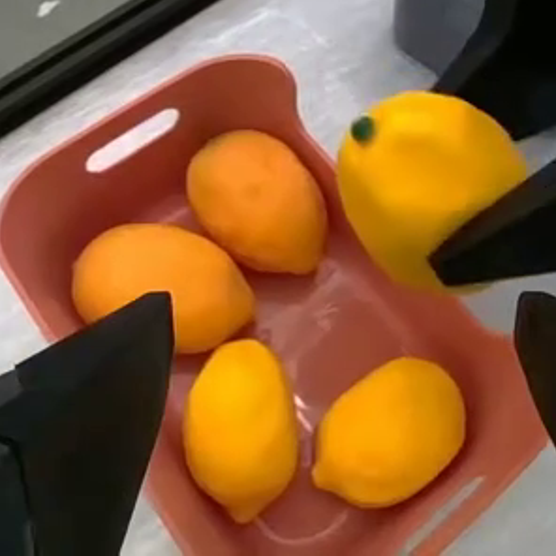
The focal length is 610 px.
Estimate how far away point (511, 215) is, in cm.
14.7
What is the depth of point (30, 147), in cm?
34.3
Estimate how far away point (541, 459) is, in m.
0.279
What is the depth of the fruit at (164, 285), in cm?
26.5
